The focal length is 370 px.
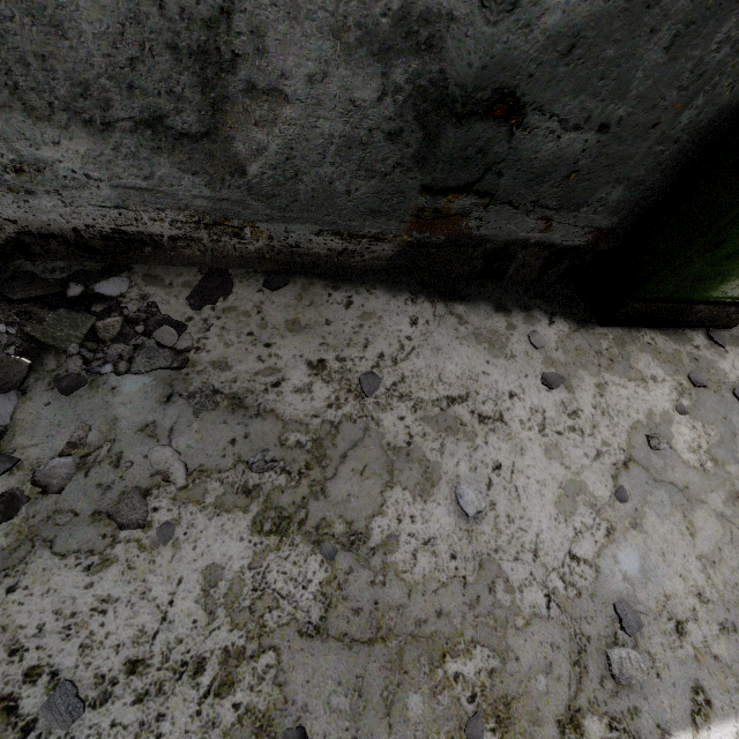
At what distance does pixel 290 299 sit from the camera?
280 centimetres

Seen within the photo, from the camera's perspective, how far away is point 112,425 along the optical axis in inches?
84.0

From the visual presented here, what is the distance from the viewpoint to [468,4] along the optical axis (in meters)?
1.66

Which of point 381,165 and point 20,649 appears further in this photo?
point 381,165

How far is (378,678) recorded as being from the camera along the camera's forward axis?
5.73ft

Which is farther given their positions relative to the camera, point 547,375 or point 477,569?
point 547,375

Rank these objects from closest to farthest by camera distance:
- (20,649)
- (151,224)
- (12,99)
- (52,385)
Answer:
(20,649) → (12,99) → (52,385) → (151,224)

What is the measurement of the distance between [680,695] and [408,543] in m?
1.57

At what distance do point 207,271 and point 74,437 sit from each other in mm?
1403

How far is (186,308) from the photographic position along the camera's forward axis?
2611 mm

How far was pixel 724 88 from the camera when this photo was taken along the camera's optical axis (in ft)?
6.80

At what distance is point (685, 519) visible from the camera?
2404 millimetres

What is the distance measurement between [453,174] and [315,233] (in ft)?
3.29

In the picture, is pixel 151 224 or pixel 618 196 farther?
pixel 618 196

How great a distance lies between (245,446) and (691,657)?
2719 millimetres

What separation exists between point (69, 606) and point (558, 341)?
3.47m

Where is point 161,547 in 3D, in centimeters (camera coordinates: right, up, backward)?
(-106, -90, -187)

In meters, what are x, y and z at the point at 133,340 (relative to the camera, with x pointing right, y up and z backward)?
(-1.54, 0.19, -2.41)

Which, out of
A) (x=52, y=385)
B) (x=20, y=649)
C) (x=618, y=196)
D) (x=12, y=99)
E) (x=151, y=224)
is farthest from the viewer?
(x=618, y=196)

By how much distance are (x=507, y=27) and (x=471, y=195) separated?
883 millimetres

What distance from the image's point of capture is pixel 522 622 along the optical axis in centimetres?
196

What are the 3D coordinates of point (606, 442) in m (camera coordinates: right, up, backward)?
(1.67, -0.52, -2.60)

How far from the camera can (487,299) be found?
3133 millimetres
